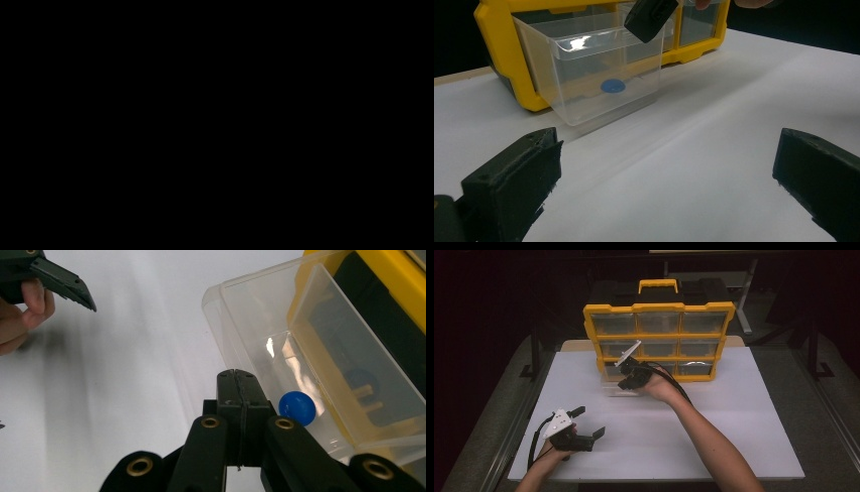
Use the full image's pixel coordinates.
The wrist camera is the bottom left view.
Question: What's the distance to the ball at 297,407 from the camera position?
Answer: 6.8in

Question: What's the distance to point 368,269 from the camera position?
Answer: 5.2in

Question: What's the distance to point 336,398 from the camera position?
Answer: 7.6in

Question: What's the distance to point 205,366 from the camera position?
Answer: 8.7in

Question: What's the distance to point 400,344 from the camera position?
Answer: 5.1in

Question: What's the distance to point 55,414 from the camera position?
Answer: 8.1in

